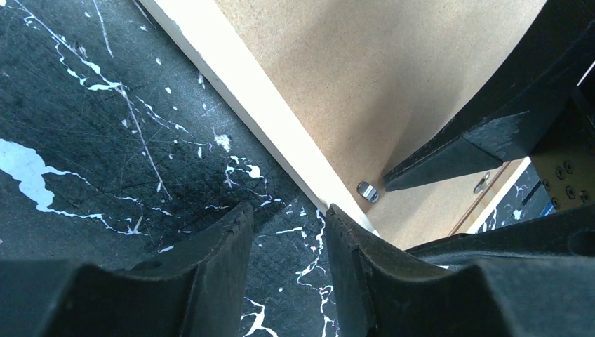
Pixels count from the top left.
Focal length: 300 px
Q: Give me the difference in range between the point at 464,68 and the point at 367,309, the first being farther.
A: Compared with the point at 367,309, the point at 464,68 is farther from the lens by 11.9 cm.
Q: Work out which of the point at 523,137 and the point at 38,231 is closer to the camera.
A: In this photo, of the point at 523,137 and the point at 38,231, the one closer to the camera is the point at 38,231.
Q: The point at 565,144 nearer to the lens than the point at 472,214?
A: yes
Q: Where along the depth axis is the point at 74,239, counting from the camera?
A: The distance from the camera to the point at 74,239 is 11.4 cm.
